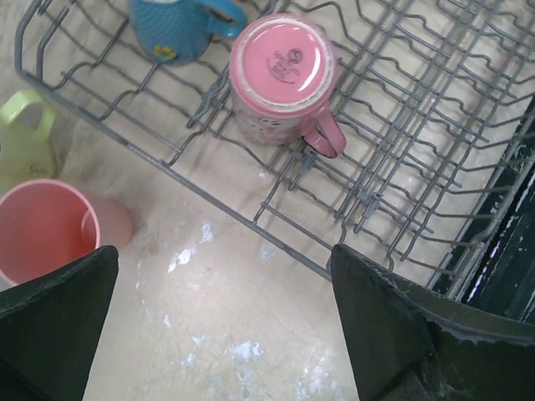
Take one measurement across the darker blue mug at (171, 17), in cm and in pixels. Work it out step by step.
True span ~ 11.0 cm
Opposite edges: (130, 17), (246, 17)
Apparent span = 246 - 130 = 116 px
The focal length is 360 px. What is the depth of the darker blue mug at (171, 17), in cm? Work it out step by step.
Distance = focal length * true span / apparent span = 360 * 11.0 / 116 = 34.1 cm
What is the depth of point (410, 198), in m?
0.393
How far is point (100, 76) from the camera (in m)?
0.404
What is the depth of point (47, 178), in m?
0.379
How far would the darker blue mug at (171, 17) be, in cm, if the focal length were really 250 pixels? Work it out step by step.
Distance = focal length * true span / apparent span = 250 * 11.0 / 116 = 23.7 cm
